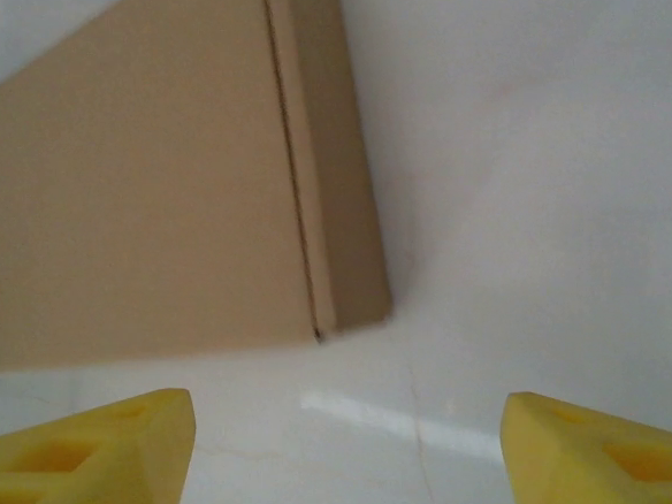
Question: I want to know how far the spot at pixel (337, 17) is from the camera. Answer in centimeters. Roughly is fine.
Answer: 20 centimeters

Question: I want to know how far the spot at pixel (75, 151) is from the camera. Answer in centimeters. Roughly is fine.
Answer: 22 centimeters

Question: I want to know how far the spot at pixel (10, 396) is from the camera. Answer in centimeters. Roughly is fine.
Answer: 36 centimeters

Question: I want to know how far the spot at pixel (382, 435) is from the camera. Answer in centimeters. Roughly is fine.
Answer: 20 centimeters

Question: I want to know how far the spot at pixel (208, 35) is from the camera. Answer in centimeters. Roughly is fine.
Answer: 17 centimeters

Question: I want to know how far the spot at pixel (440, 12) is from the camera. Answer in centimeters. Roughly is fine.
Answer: 18 centimeters

